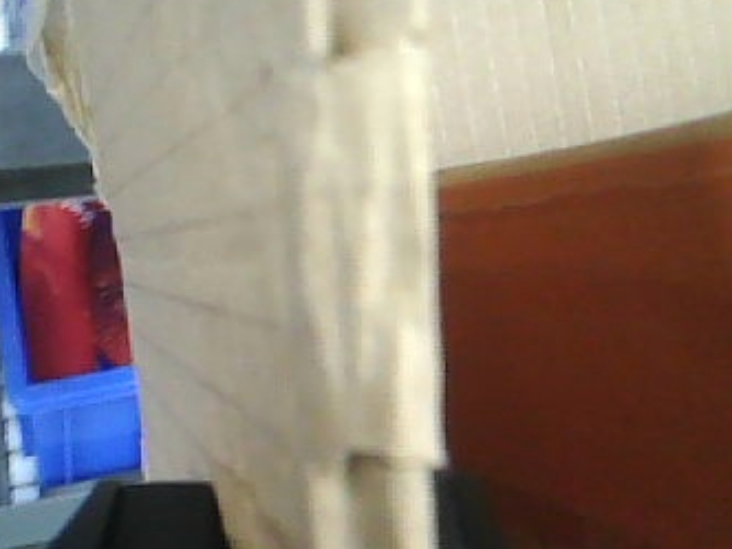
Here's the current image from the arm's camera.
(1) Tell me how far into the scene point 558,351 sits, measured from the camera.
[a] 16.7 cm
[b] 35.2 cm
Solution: a
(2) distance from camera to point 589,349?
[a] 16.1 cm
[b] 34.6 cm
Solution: a
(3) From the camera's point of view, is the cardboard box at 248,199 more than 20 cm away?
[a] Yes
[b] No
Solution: b
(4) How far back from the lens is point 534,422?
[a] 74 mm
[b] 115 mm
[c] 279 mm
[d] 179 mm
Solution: d
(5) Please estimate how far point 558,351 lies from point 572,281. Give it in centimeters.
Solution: 1.3 cm
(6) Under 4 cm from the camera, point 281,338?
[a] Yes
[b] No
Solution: b
